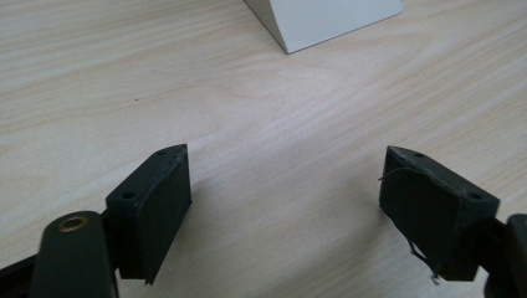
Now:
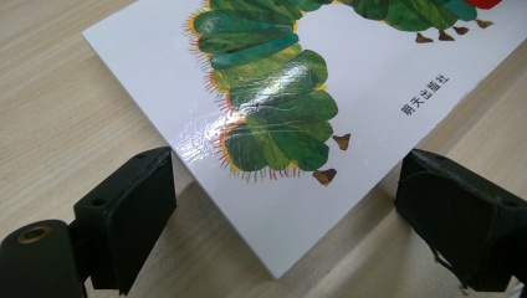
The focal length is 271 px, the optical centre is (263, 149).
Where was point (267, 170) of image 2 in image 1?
out of view
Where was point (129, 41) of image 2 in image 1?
out of view
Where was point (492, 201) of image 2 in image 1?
on the gripper
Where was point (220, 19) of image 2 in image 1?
out of view
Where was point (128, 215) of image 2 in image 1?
on the gripper
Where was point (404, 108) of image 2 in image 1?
out of view
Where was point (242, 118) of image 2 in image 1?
out of view
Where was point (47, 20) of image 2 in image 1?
[501, 28]
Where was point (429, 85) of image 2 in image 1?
out of view
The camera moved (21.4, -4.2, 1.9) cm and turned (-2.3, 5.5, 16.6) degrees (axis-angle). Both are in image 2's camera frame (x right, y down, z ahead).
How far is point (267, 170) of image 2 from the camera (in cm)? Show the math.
In image 1: out of view, so can't triangulate
Depth by eye ≈ 8.3 cm
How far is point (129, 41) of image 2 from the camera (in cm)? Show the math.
In image 1: out of view, so can't triangulate
Depth by eye ≈ 10.3 cm
